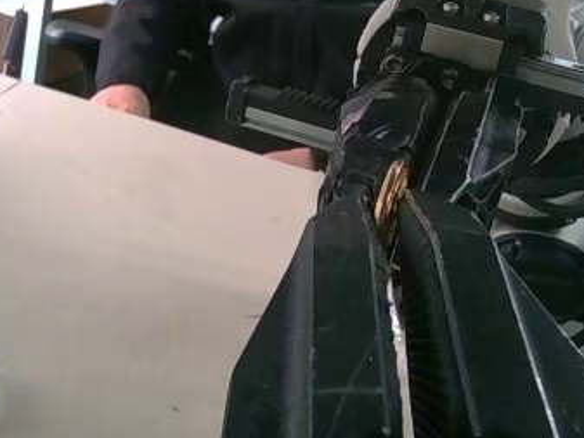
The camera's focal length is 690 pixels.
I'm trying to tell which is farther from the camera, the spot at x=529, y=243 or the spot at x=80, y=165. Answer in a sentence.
The spot at x=80, y=165 is deeper.
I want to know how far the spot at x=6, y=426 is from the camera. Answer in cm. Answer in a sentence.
It's roughly 31.0 cm from the lens.
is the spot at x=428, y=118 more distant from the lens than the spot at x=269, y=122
No.
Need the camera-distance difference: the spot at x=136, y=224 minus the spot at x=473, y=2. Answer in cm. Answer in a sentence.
I'd say 34.5 cm.
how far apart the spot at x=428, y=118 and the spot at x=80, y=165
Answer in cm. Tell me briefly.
47.1 cm
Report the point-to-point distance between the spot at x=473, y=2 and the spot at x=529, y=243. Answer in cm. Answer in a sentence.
The distance is about 20.7 cm.
